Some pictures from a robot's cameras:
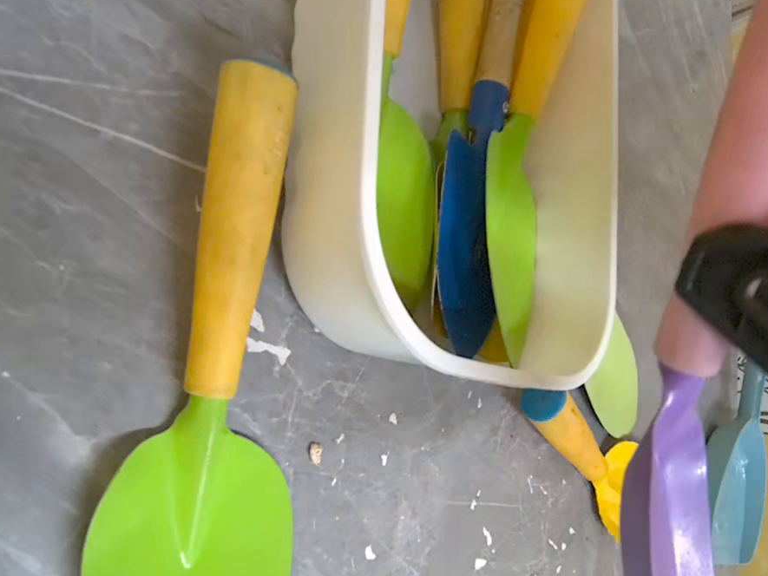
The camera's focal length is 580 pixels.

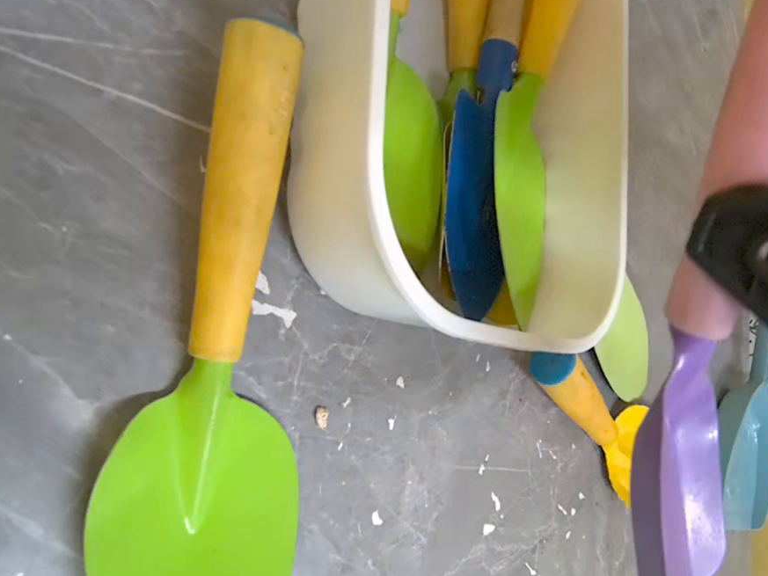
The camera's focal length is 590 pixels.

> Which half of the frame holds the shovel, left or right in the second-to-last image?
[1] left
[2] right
1
